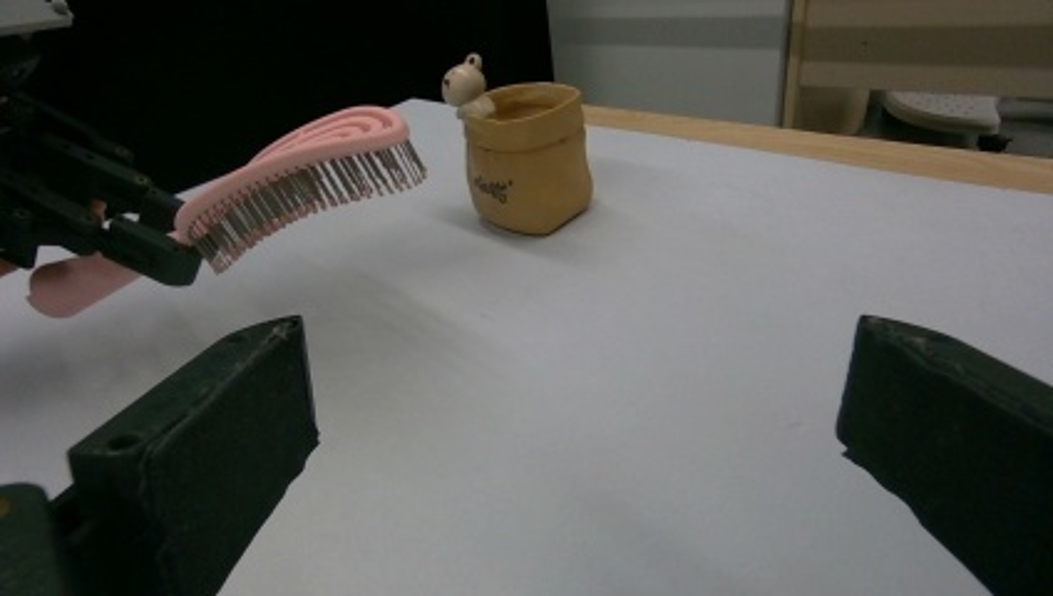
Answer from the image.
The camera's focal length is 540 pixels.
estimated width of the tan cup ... 2.9 inches
